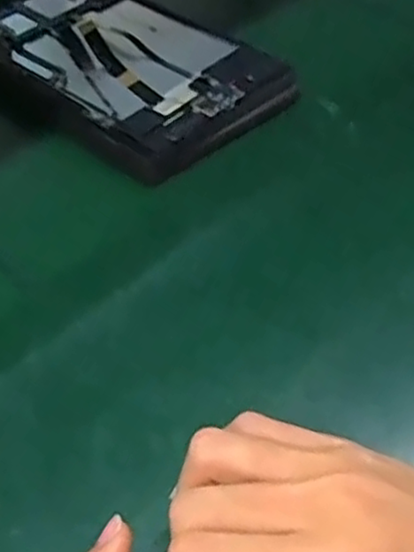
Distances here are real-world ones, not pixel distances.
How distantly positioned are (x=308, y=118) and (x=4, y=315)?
0.261 m

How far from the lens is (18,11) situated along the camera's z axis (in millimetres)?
592

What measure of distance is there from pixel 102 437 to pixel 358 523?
6.28 inches

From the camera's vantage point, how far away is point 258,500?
22.9 centimetres

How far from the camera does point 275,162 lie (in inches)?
19.76

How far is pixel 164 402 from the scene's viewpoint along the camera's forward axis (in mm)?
354

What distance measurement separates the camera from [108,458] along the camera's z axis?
0.334 meters

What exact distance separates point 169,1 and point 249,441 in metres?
1.074

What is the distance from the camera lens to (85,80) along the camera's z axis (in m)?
0.524

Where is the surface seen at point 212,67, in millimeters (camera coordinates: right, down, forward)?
(4, -155, 528)

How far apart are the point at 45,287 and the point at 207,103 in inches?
7.09

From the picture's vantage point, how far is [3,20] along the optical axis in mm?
580

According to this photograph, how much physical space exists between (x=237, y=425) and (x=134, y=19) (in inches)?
16.47

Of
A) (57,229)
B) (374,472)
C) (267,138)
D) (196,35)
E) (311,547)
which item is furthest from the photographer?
(196,35)

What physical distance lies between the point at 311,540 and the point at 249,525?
0.070 ft

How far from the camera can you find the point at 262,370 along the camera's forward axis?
37.5 centimetres

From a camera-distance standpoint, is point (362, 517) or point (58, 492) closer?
point (362, 517)

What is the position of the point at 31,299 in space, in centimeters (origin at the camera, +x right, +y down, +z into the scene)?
(-10.5, 1.4, 41.0)

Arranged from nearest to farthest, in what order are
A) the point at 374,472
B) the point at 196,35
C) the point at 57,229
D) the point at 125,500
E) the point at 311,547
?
1. the point at 311,547
2. the point at 374,472
3. the point at 125,500
4. the point at 57,229
5. the point at 196,35

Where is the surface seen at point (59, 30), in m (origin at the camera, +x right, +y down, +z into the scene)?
(-0.121, -0.200, 0.574)

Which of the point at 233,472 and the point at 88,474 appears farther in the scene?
the point at 88,474

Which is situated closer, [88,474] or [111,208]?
[88,474]

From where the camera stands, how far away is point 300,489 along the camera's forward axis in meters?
0.228
